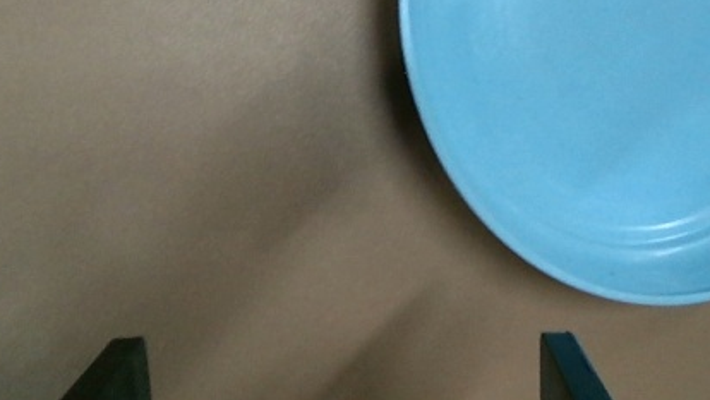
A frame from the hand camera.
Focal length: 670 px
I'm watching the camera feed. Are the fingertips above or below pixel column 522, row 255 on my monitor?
below
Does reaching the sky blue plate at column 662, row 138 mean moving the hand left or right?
right
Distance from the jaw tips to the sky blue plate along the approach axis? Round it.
0.07m
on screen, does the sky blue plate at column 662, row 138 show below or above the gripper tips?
above
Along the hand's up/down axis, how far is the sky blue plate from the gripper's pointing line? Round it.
0.04m up
